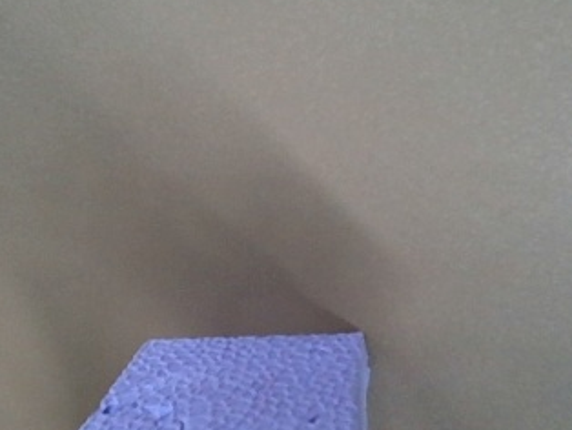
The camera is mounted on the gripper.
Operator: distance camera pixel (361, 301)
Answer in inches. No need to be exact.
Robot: I'd say 7 in.
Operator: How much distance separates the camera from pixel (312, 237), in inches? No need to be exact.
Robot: Pixel (312, 237) sits about 7 in away.
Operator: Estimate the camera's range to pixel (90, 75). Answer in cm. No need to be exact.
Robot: 18 cm.
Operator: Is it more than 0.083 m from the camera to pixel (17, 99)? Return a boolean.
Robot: true
